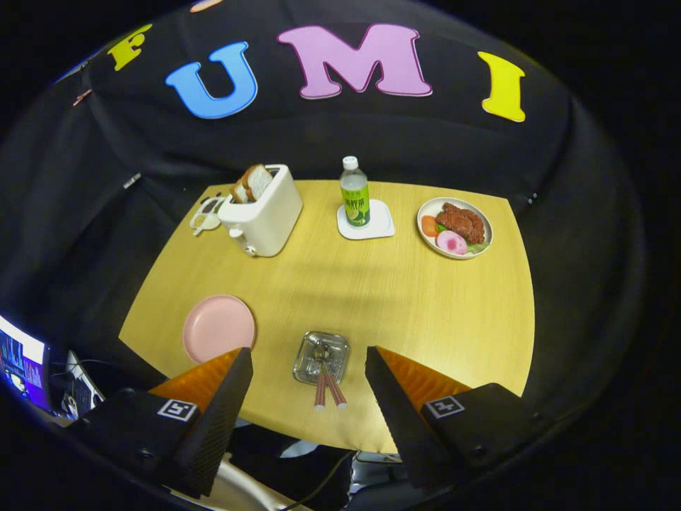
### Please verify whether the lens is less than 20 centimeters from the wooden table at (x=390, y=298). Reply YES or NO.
NO

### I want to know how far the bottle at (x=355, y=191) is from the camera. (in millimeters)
476 millimeters

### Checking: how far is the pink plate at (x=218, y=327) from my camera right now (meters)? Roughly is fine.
0.46 meters

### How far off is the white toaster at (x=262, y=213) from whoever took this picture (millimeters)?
472 millimeters

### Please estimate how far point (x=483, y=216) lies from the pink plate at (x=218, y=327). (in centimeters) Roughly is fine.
73 centimeters

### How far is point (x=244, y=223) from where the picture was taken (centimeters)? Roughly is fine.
46 centimeters

